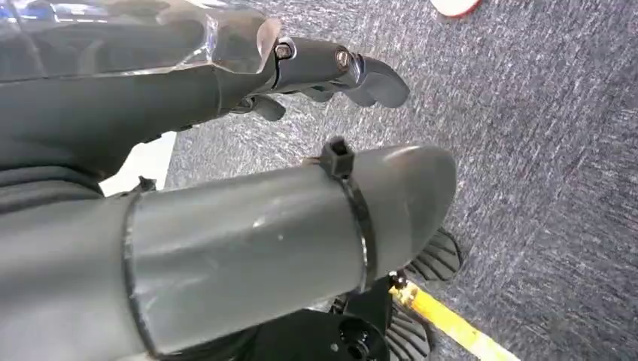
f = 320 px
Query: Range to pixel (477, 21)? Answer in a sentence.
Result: I'd estimate 0.568 meters.
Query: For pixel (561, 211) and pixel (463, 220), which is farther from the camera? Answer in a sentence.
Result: Pixel (463, 220) sits farther back.
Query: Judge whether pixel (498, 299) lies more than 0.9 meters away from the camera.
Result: nope
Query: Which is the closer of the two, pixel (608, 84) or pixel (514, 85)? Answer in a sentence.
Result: Pixel (608, 84) is in front.
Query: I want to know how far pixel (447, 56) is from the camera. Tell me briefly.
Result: Around 0.600 meters.
